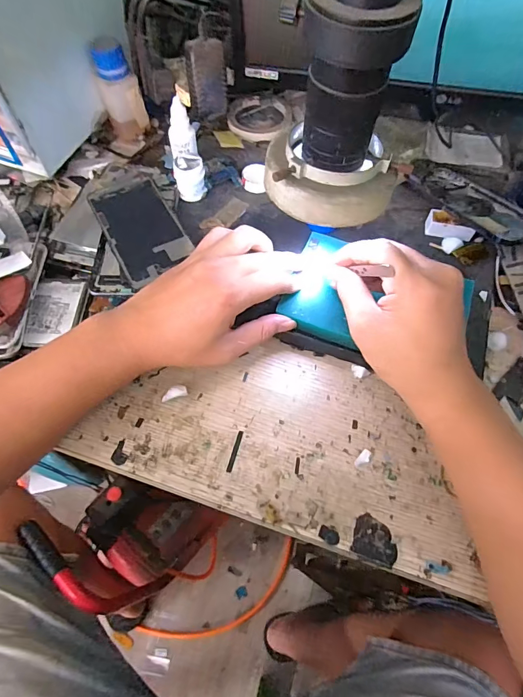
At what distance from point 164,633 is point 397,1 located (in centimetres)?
110.0

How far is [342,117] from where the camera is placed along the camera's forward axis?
0.774ft

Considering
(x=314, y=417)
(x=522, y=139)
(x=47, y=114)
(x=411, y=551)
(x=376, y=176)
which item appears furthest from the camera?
(x=522, y=139)

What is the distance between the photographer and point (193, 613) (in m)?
0.888

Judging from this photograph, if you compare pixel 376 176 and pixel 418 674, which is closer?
pixel 376 176

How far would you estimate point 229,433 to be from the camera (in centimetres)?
34.4

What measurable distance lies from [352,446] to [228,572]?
0.771 m

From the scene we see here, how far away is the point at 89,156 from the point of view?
50.2cm

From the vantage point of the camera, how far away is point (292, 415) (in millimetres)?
353

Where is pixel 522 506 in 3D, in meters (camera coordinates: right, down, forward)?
(0.166, 0.101, 0.249)

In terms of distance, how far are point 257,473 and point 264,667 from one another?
77.3 centimetres

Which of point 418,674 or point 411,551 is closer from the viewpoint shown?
point 411,551

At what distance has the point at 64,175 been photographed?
1.597ft

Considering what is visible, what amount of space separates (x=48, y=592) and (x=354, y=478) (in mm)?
444

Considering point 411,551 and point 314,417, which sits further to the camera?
point 314,417

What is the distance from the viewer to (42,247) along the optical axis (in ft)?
1.354

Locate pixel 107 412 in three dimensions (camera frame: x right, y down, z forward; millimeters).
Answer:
(-139, 58, 352)

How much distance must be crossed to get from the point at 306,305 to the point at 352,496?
0.169 m

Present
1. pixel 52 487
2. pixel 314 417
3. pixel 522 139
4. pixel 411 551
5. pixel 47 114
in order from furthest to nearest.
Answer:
pixel 52 487 → pixel 522 139 → pixel 47 114 → pixel 314 417 → pixel 411 551

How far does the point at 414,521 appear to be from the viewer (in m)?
0.312

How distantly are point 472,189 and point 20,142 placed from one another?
1.663ft

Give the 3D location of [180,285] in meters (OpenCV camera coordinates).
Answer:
(-0.065, -0.050, 0.311)

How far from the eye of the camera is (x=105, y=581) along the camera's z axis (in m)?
0.687
